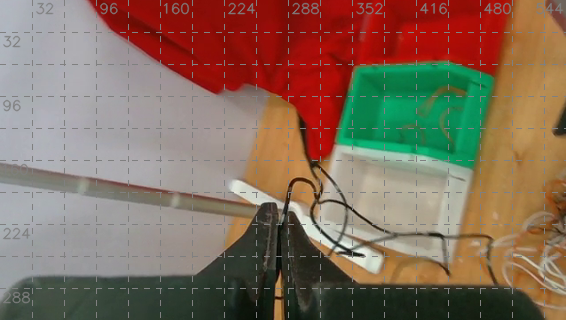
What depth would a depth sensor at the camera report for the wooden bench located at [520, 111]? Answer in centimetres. about 47.6 cm
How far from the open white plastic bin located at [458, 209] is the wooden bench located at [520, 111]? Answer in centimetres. about 14.7 cm
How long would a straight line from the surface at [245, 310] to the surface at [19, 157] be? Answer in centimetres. about 62.6 cm
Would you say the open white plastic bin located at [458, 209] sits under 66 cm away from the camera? yes
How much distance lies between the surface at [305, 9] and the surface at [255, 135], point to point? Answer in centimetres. about 28.7 cm
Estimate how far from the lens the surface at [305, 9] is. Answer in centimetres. about 63.7 cm
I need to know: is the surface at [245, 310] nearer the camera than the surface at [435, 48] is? yes
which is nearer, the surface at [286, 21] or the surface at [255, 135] the surface at [286, 21]
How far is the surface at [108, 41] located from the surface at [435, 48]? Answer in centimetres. about 50.2 cm
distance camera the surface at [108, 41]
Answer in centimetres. about 59.8 cm
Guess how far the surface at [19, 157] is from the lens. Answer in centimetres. about 54.2 cm
